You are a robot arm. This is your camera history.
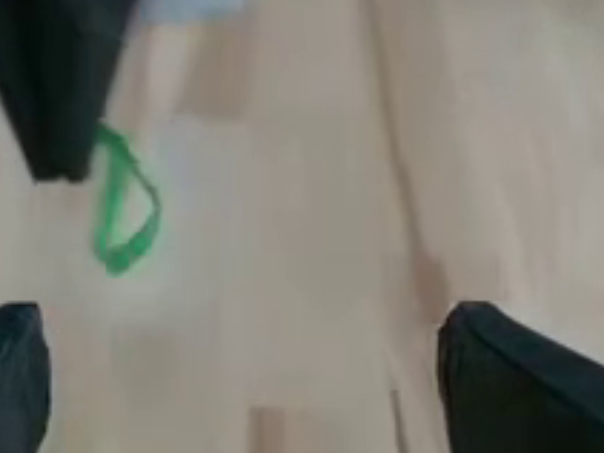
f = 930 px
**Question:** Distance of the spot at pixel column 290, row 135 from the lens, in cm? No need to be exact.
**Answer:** I'd estimate 37 centimetres.

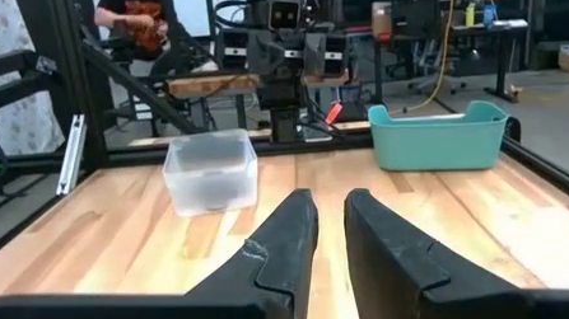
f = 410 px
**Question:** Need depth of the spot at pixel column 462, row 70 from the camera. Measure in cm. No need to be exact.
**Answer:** Approximately 445 centimetres.

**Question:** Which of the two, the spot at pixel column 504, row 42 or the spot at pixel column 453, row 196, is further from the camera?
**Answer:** My answer is the spot at pixel column 504, row 42.

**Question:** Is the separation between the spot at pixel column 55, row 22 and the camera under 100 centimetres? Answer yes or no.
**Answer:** yes

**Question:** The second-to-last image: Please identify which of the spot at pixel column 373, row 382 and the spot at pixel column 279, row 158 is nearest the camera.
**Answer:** The spot at pixel column 373, row 382 is nearer the lens.

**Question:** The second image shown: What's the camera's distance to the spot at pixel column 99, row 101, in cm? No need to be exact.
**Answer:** Maybe 77 centimetres.

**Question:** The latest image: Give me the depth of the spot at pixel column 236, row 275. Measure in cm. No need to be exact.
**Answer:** 6 centimetres from the camera.

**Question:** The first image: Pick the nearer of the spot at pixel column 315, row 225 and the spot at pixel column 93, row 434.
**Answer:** It's the spot at pixel column 93, row 434.

